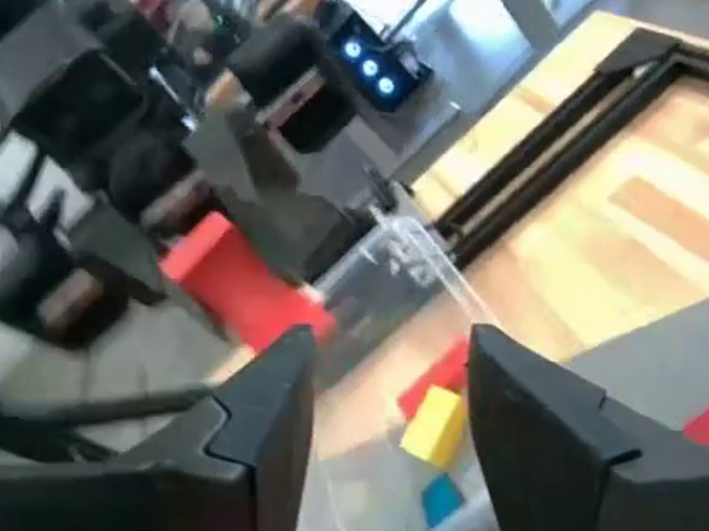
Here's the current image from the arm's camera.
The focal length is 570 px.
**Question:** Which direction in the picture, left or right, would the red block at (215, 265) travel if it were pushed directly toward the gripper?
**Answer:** Right.

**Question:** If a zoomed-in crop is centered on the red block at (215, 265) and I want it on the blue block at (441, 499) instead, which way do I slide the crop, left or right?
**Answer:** Right.

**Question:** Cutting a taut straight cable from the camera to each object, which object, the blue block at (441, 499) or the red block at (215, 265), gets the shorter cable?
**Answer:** The red block.

